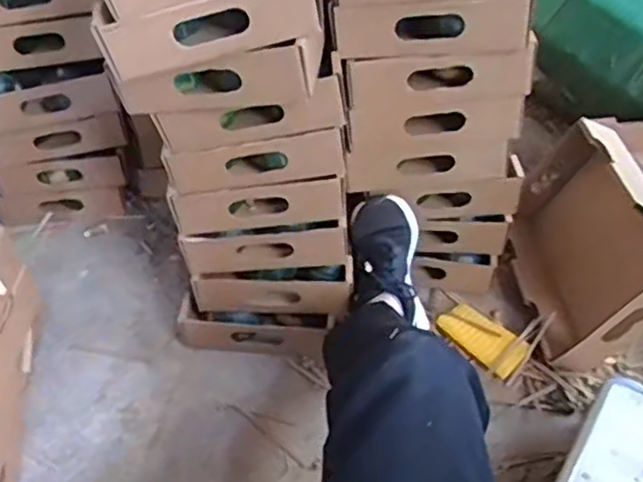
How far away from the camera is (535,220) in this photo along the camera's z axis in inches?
41.00

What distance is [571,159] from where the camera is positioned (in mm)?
1066

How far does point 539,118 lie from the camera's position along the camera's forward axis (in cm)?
136.6

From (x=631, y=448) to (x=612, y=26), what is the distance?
2.129 ft

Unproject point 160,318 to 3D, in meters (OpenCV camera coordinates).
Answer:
(-0.246, 0.118, 1.008)

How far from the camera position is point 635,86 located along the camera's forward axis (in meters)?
1.130

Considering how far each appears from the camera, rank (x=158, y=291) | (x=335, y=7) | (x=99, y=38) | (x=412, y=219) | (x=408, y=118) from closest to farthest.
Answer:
(x=99, y=38) < (x=335, y=7) < (x=408, y=118) < (x=412, y=219) < (x=158, y=291)

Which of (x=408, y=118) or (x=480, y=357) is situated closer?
(x=408, y=118)

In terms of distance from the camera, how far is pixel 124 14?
616 mm

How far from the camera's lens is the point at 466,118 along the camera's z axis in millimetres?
843

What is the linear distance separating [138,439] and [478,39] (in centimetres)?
65.3

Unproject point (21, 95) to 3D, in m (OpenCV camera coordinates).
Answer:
(-0.453, -0.220, 0.979)

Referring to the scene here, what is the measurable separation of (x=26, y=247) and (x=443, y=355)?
81.1cm

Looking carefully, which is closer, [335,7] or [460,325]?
[335,7]

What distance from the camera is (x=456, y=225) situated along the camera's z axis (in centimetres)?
98.7

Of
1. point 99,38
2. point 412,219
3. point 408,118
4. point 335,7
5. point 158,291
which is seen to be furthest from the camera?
point 158,291

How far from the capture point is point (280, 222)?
86.5cm

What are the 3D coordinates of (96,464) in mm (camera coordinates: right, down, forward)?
(-291, 288, 850)

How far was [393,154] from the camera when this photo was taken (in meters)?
0.889

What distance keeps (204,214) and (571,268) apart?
542 millimetres

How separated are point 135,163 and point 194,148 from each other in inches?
16.11

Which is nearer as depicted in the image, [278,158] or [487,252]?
[278,158]

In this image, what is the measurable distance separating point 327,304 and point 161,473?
307mm
